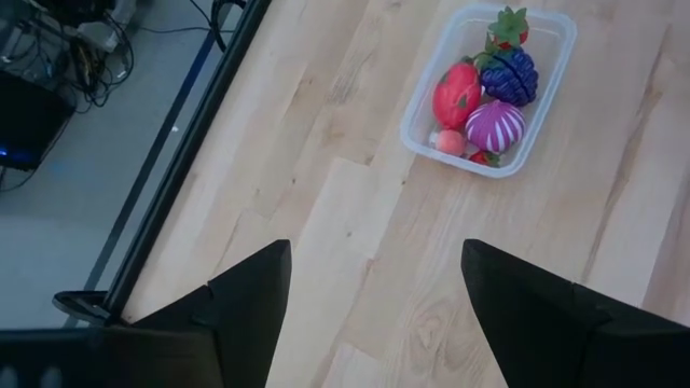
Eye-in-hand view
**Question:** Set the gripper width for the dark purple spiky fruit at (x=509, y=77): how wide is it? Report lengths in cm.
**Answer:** 5.3 centimetres

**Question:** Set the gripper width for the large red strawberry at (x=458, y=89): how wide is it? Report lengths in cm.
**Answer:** 6.1 centimetres

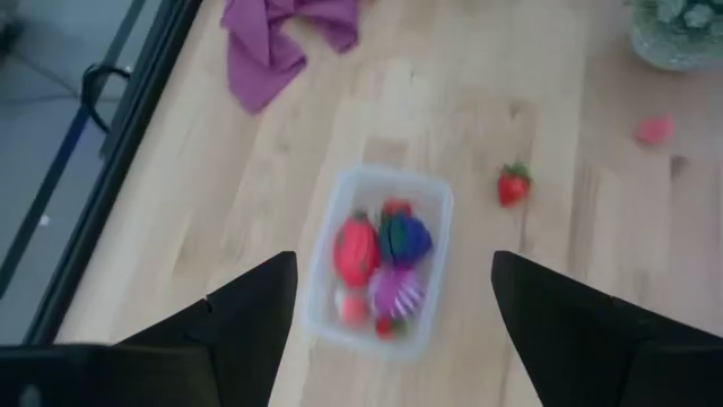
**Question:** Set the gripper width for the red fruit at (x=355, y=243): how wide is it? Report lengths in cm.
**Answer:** 4.4 centimetres

